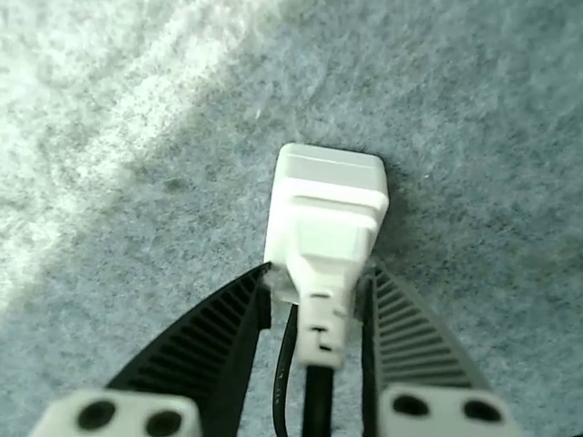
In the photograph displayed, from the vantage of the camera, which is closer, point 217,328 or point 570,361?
point 217,328

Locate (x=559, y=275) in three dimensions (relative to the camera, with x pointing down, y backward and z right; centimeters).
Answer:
(2.1, -15.2, 9.8)

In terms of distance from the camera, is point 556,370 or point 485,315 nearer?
point 485,315

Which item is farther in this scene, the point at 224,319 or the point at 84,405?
the point at 224,319

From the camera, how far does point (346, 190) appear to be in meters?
0.11

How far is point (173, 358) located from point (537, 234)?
4.83 inches

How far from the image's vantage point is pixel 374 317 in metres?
0.10

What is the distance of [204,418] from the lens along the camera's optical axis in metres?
0.08

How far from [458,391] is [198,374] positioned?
5.2 centimetres

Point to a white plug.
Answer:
(328, 209)

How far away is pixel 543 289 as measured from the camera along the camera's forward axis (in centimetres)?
15.7

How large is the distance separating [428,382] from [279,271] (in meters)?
0.05

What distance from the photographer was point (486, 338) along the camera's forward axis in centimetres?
17.5

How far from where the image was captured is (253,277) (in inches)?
4.79

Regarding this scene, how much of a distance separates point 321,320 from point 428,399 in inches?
1.38

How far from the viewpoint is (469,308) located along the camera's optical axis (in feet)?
0.54

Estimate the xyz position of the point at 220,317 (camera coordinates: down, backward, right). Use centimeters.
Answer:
(2.5, -10.3, -1.8)

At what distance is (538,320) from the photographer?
0.17 m
